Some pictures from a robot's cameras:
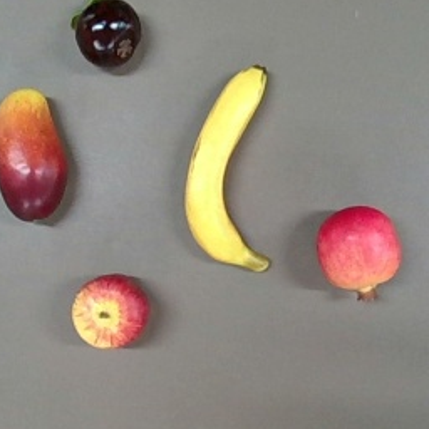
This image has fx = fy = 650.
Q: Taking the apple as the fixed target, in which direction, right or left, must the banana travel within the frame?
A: left
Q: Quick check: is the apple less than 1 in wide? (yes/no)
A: No
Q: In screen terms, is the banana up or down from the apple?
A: up
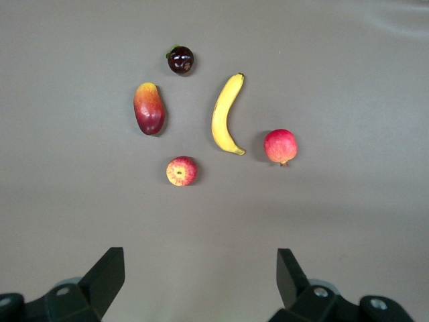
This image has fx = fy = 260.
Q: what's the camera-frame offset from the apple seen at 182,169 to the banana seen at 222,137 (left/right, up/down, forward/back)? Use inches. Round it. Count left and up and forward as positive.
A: [-4, 3, 1]
